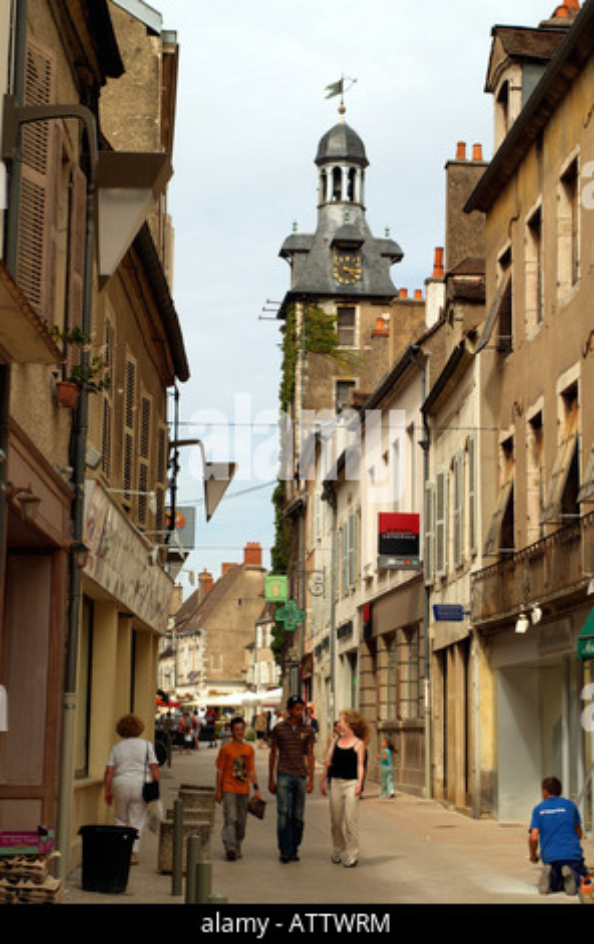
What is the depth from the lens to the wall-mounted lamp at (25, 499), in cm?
1171.5
